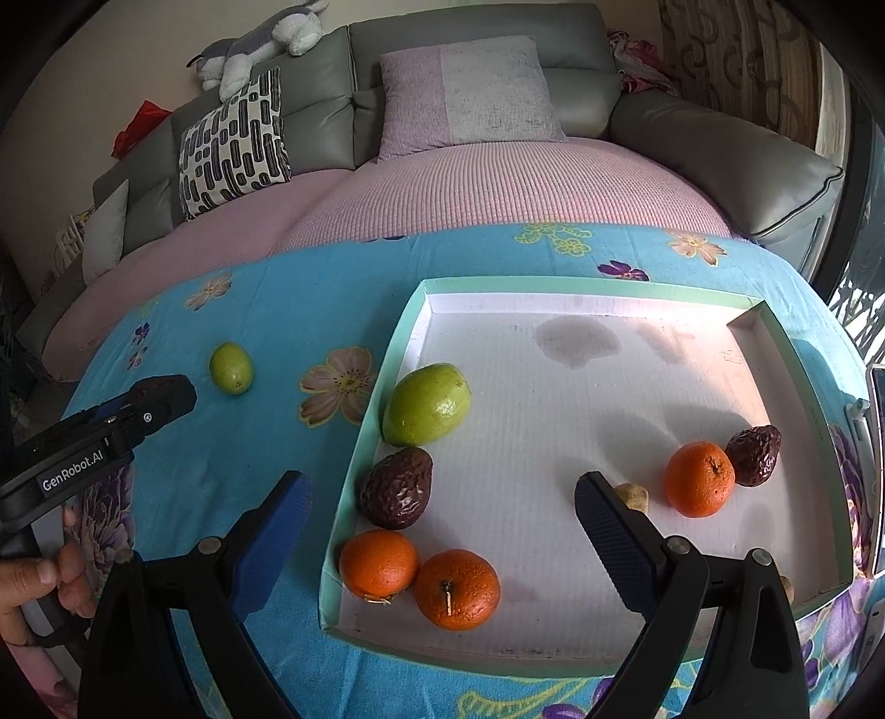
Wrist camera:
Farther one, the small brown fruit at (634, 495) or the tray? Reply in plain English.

The tray is deeper.

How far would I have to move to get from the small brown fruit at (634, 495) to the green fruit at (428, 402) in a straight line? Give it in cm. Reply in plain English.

I'd say 11.0 centimeters.

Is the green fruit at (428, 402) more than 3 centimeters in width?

Yep.

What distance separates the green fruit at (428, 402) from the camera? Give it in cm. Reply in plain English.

17.1 centimeters from the camera.

